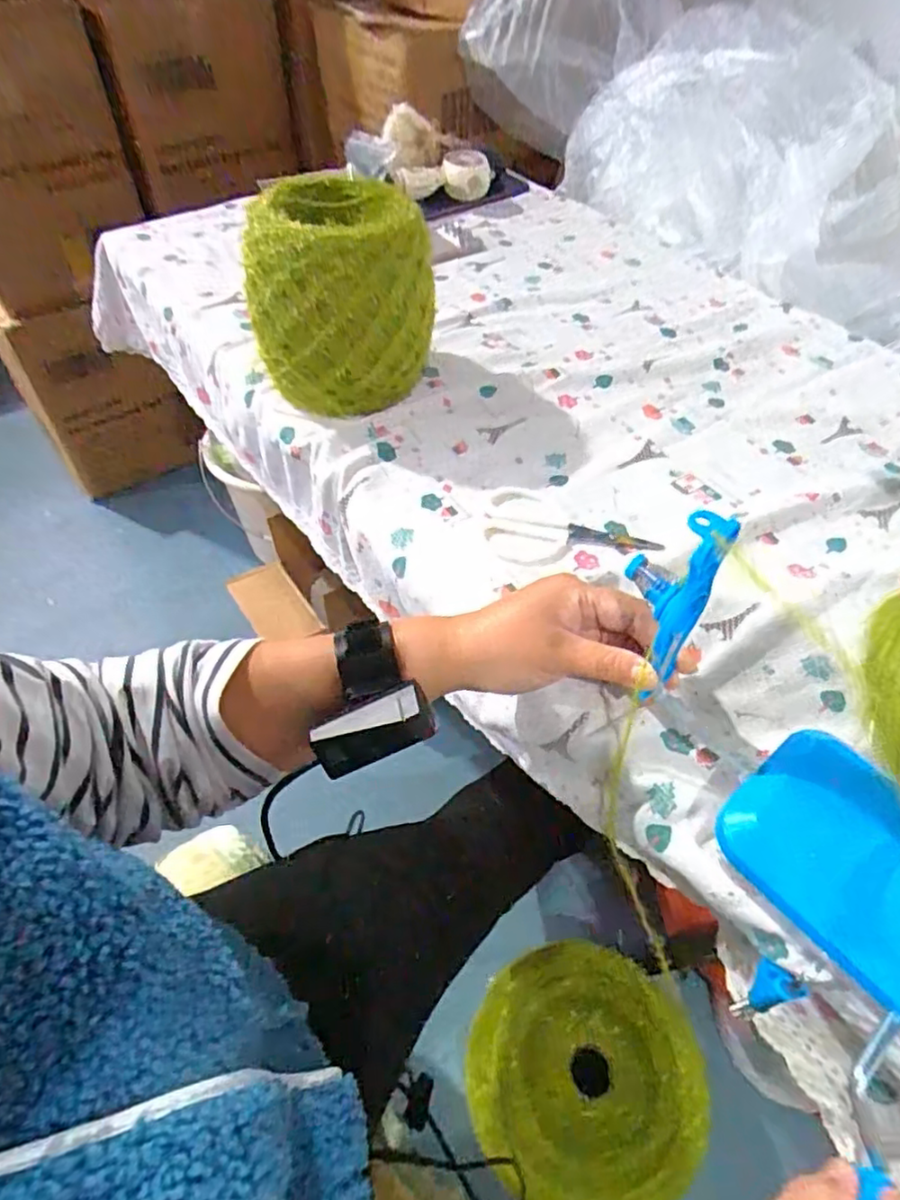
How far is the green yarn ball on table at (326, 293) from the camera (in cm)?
56.4
